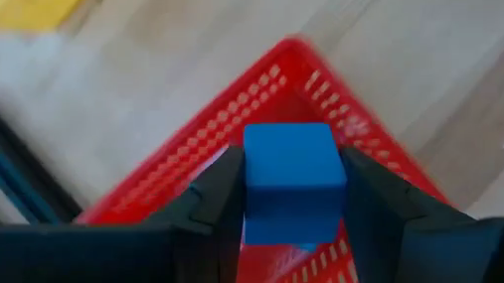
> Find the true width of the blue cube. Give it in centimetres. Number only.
2.7
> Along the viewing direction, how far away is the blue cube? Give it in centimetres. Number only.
8.8
